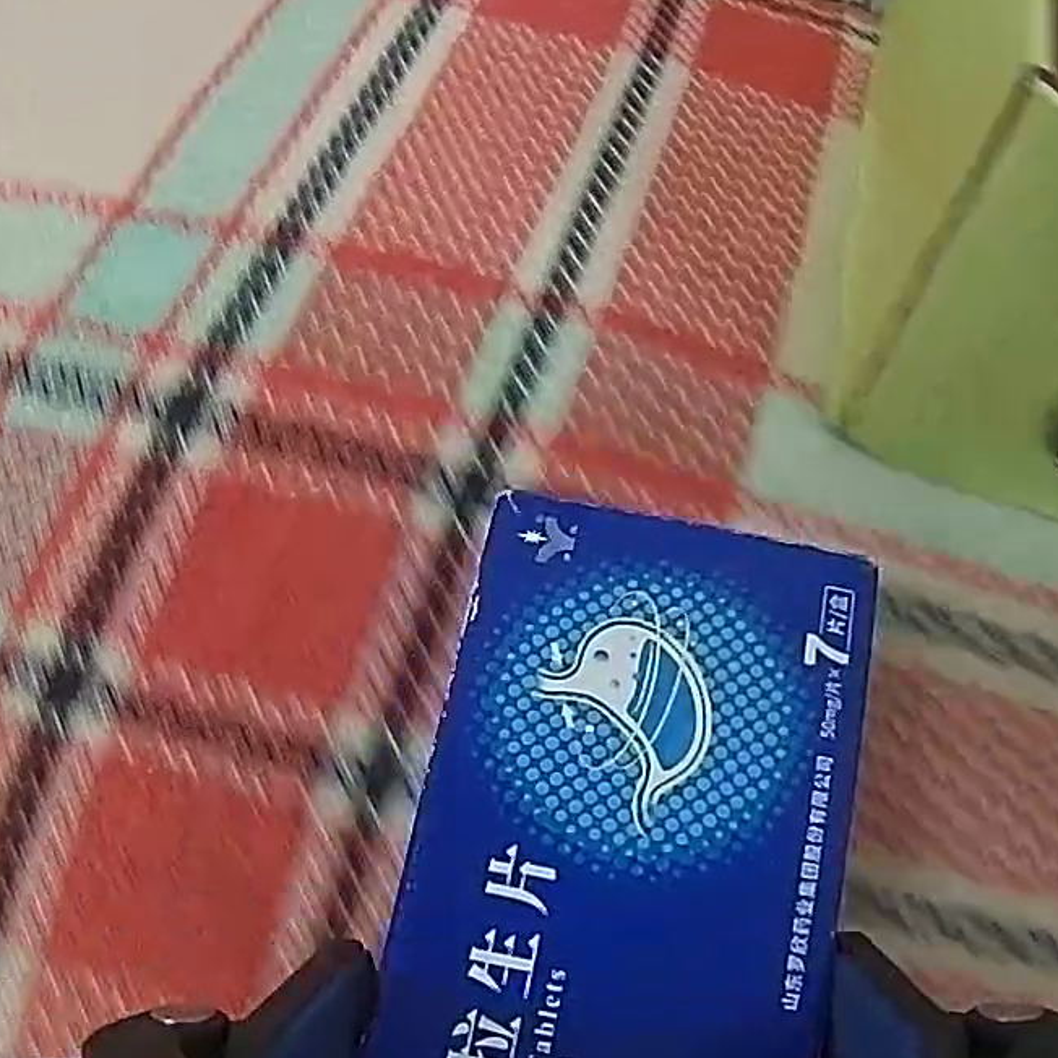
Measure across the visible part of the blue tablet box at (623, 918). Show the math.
Real size: about 5.1 cm
Edge pixels: (403, 876), (830, 959)
Size in pixels = sqrt((830 - 403)^2 + (959 - 876)^2) = 435 px
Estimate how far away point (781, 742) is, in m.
0.148
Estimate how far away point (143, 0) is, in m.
0.228
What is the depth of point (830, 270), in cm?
22.5
